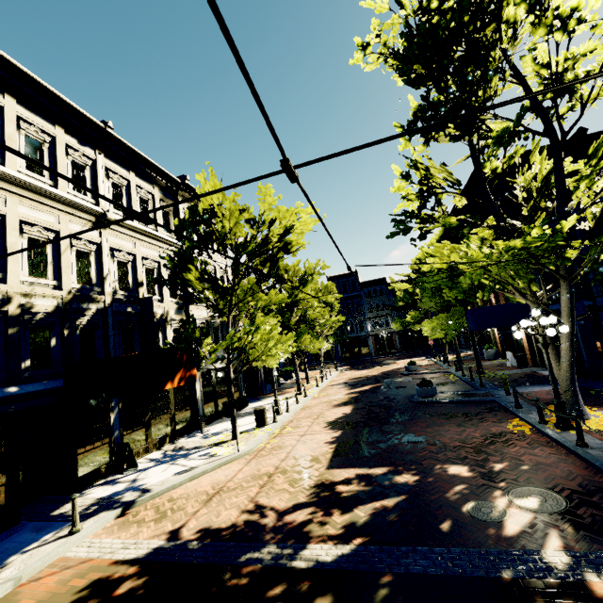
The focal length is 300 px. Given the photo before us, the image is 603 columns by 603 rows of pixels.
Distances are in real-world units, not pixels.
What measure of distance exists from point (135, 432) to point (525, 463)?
44.9 ft

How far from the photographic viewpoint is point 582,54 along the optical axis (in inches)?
299

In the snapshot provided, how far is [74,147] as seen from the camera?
12.1 metres

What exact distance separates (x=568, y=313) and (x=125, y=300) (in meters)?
16.5

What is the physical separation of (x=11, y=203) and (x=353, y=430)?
14480mm

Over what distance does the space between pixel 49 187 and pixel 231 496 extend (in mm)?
11957

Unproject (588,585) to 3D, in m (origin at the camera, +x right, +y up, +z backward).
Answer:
(3.97, -3.93, -4.17)

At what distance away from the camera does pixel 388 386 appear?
20.9 meters

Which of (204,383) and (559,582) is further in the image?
(204,383)

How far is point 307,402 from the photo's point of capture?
19.6 metres

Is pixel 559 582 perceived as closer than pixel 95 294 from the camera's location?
Yes

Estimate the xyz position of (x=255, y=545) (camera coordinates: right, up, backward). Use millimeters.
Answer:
(-926, -4935, -6109)

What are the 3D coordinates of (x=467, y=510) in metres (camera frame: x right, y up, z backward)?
(3.42, -4.29, -6.20)

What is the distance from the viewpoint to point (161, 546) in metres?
6.52

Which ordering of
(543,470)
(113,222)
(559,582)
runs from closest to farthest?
(113,222) → (559,582) → (543,470)

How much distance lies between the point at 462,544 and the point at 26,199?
14922 mm

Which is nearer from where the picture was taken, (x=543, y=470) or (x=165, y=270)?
(x=543, y=470)

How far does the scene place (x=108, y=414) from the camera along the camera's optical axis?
11.5 metres

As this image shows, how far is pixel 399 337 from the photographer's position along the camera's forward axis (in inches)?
1882

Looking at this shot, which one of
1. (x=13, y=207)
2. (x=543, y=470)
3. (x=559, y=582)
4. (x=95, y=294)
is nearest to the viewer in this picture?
(x=559, y=582)

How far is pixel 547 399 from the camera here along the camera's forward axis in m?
12.3

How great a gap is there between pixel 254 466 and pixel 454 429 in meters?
7.23

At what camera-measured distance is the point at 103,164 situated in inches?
522
